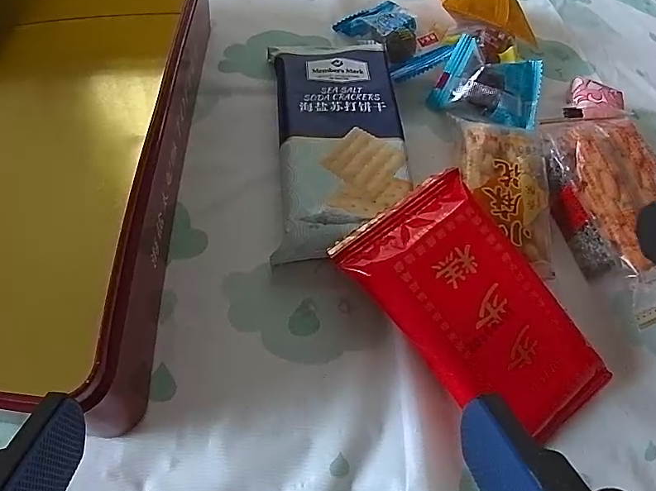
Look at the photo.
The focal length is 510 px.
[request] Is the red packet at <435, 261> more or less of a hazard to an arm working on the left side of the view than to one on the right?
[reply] less
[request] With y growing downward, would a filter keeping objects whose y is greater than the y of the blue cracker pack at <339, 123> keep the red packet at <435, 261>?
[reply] yes
